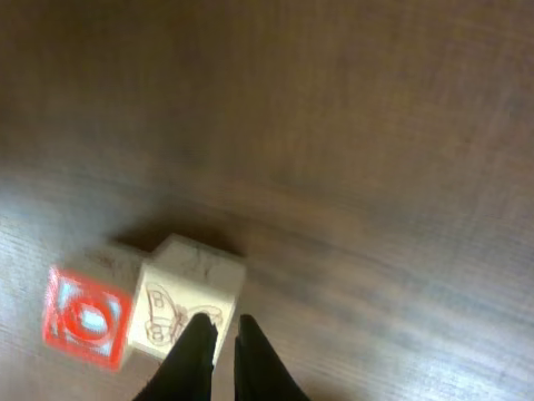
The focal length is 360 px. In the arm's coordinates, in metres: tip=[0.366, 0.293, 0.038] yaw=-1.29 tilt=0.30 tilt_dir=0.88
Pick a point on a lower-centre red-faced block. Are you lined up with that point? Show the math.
Lower-centre red-faced block: at (87, 306)
Spot straight below the gripper: (233, 296)
Error right in the image ≈ -0.048 m
Error up in the image ≈ -0.004 m
Image right, in the arm's axes = (cos(yaw), sin(yaw)) = (cos(-1.29), sin(-1.29)) = (0.277, -0.961)
Image up, in the arm's axes = (-sin(yaw), cos(yaw)) = (0.961, 0.277)
Move = error right * image right + error up * image up = -0.048 * (0.277, -0.961) + (-0.004) * (0.961, 0.277) = (-0.017, 0.045) m
Goal = tip + move = (0.366, 0.293) + (-0.017, 0.045) = (0.349, 0.338) m
Length of the move = sqrt((-0.017)^2 + 0.045^2) = 0.048 m
Lined up (within 0.02 m)? 0.048 >= 0.02, so no
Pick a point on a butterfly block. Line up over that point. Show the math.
Butterfly block: at (191, 280)
Spot straight below the gripper: (233, 296)
Error right in the image ≈ -0.013 m
Error up in the image ≈ 0.006 m
Image right, in the arm's axes = (cos(yaw), sin(yaw)) = (cos(-1.29), sin(-1.29)) = (0.277, -0.961)
Image up, in the arm's axes = (-sin(yaw), cos(yaw)) = (0.961, 0.277)
Move = error right * image right + error up * image up = -0.013 * (0.277, -0.961) + 0.006 * (0.961, 0.277) = (0.002, 0.014) m
Goal = tip + move = (0.366, 0.293) + (0.002, 0.014) = (0.368, 0.307) m
Length of the move = sqrt(0.002^2 + 0.014^2) = 0.014 m
Lined up already (within 0.02 m)? 0.014 < 0.02, so yes
